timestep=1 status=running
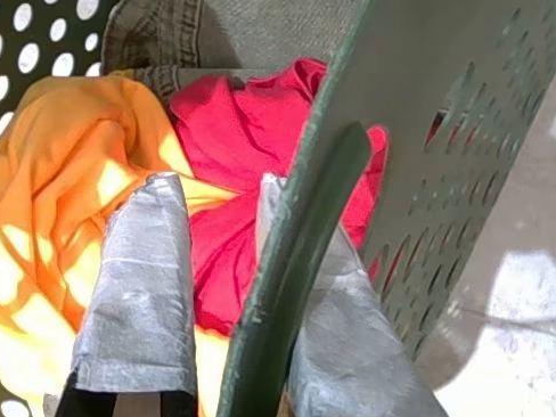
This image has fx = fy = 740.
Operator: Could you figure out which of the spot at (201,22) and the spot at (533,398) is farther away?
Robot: the spot at (533,398)
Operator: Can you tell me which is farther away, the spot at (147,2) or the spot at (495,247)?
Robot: the spot at (495,247)
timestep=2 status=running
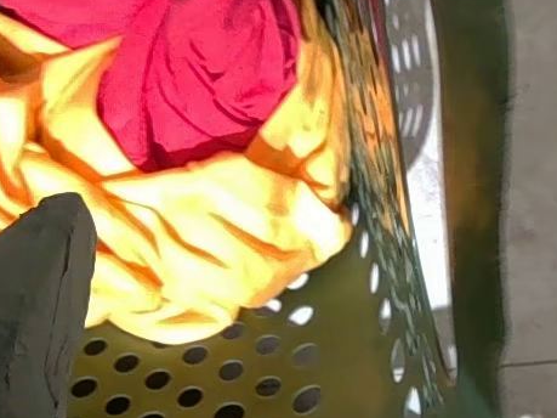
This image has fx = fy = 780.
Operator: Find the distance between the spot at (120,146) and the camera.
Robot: approximately 376 millimeters
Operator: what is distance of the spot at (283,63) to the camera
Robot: approximately 357 millimeters
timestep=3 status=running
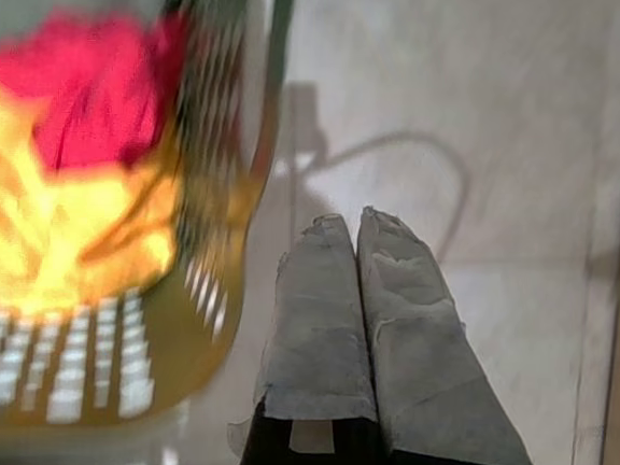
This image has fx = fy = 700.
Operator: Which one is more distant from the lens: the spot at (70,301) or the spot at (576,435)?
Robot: the spot at (576,435)
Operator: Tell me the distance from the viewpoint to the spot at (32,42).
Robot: approximately 534 millimeters
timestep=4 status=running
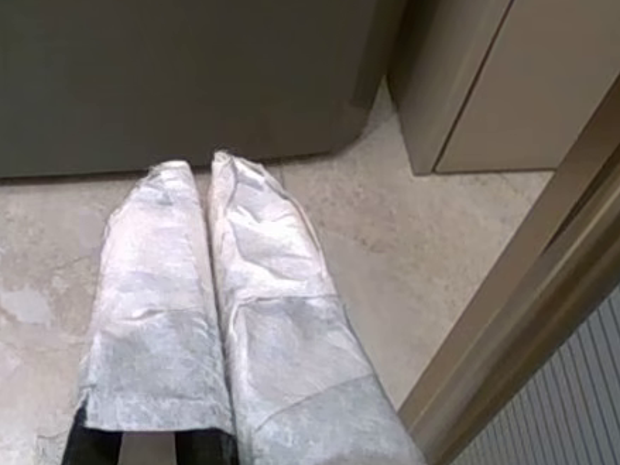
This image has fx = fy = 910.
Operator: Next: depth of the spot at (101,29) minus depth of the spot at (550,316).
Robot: approximately 403 millimeters
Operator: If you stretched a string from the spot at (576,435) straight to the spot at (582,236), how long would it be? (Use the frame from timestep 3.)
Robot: approximately 234 millimeters
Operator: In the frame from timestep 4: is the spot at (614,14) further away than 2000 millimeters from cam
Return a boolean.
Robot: false
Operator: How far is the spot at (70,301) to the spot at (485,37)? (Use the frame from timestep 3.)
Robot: approximately 501 millimeters
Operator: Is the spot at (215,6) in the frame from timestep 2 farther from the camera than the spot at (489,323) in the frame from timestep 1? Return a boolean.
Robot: false
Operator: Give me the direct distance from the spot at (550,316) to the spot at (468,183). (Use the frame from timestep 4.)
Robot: approximately 676 millimeters
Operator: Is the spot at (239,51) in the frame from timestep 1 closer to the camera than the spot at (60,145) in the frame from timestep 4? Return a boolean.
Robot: true
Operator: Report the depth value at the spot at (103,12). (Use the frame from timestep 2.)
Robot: approximately 366 millimeters
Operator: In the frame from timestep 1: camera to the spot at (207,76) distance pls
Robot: approximately 385 millimeters
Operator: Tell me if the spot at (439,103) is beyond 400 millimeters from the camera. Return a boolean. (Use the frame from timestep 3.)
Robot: true
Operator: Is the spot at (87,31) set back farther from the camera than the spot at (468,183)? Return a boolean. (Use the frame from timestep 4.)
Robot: false
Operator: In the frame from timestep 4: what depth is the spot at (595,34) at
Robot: approximately 845 millimeters
